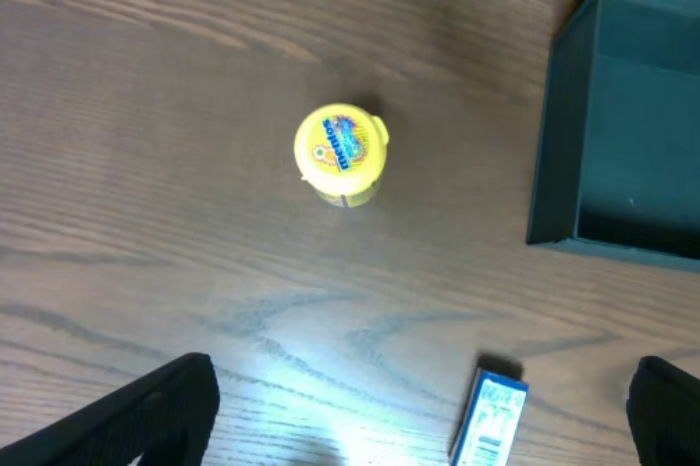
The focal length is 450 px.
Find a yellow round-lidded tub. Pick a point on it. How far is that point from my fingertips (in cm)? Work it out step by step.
Where the fingertips would meet: at (414, 379), depth ≈ 9.5 cm
Yellow round-lidded tub: at (343, 135), depth ≈ 27.3 cm
Forward = object depth - fingertip depth = 27.3 - 9.5 = 17.8 cm
Right of the fingertips ≈ -4.5 cm
Down from the fingertips ≈ -8.5 cm
Distance = √(forward² + right² + down²) = √(17.8² + (-4.5)² + (-8.5)²) = 20.2 cm
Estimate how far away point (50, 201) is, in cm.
33.8
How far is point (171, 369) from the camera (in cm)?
8.4
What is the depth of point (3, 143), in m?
0.339
